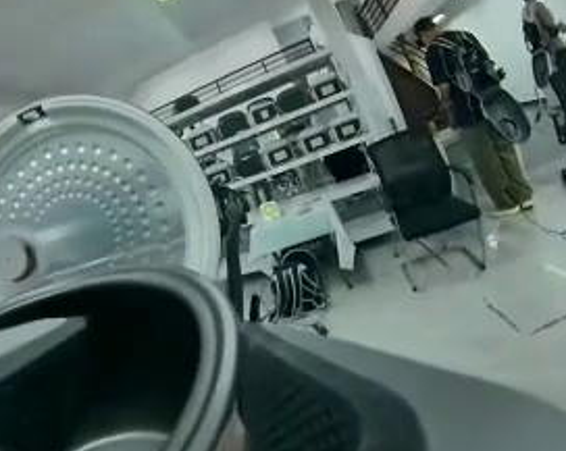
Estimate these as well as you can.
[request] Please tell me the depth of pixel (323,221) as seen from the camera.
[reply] 250.3 cm.
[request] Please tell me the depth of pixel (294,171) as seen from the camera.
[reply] 329.9 cm.
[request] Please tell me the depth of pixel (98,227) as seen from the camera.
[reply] 24.8 cm.
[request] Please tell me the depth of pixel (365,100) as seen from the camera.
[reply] 309.4 cm.
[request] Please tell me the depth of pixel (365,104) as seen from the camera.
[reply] 308.5 cm.
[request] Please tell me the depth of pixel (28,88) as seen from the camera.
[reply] 242.2 cm.
